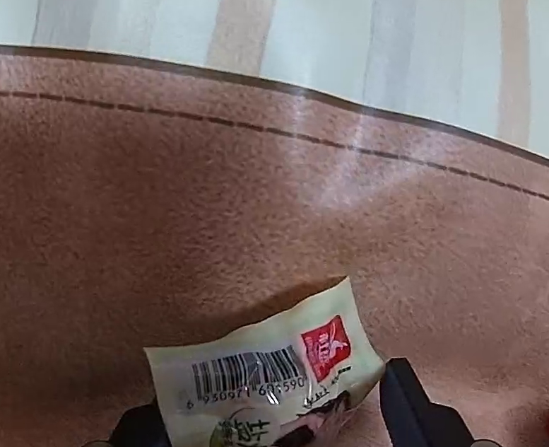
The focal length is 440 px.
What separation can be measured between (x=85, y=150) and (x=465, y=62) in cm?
10.7

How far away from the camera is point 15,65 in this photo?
3.37 inches

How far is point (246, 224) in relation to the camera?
108mm

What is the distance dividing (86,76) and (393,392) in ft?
0.36

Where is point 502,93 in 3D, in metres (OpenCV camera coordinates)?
(0.070, -0.041, 0.117)

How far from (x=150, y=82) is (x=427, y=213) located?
81 mm

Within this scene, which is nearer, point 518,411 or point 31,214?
point 31,214

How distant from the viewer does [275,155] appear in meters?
0.10

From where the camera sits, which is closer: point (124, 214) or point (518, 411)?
point (124, 214)

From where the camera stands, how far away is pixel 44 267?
0.10 m

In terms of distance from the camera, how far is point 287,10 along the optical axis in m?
0.10

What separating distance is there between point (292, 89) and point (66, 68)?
55 millimetres

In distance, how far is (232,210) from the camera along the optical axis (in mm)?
106

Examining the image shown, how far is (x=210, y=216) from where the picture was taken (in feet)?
0.35

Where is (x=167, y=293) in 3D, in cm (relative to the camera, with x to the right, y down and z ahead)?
(-2.7, 1.8, 10.7)

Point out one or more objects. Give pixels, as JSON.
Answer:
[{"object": "pale snack packet", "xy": [264, 403]}, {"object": "brown mat", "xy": [3, 269]}]

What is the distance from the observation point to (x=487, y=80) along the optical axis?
0.12 meters
